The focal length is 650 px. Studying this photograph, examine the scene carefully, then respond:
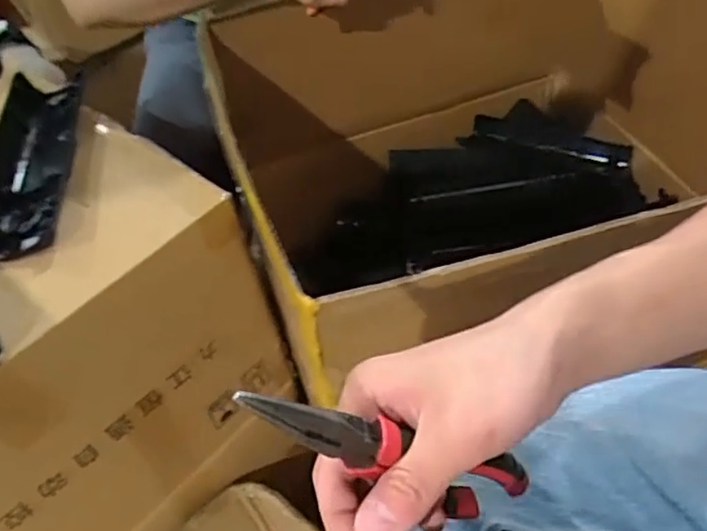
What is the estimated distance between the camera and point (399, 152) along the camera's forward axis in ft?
3.43

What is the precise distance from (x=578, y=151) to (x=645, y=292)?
72.0 centimetres

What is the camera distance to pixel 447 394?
0.26m

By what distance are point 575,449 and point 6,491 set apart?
0.42 m

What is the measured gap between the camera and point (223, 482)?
2.282ft

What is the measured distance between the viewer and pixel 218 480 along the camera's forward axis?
27.16 inches

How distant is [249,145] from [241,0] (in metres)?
0.23

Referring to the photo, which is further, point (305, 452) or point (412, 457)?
point (305, 452)

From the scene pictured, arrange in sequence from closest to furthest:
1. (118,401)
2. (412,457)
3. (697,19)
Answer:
(412,457)
(118,401)
(697,19)

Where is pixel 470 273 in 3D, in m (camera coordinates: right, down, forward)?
(0.083, 0.006, 0.463)

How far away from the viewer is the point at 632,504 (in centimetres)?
40.5

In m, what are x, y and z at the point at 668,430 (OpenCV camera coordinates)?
(0.192, 0.101, 0.403)

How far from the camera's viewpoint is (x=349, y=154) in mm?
991

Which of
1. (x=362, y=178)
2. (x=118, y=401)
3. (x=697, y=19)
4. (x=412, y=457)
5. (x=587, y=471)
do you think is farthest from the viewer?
(x=362, y=178)

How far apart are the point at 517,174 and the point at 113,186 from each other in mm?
637

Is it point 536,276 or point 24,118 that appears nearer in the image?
point 536,276

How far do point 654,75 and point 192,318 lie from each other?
648 millimetres

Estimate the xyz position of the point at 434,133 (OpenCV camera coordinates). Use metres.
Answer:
(0.129, -0.213, 1.057)

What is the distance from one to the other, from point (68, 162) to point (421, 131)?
2.013 feet

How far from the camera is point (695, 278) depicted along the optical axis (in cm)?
31.3

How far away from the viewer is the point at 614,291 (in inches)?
11.82

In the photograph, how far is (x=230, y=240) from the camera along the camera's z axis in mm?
563

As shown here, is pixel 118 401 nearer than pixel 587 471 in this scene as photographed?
No
